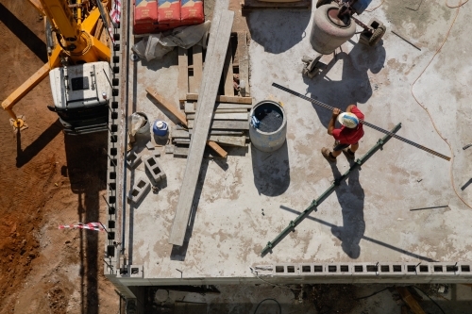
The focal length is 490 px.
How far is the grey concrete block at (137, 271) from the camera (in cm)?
1109.4
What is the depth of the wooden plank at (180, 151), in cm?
1200.0
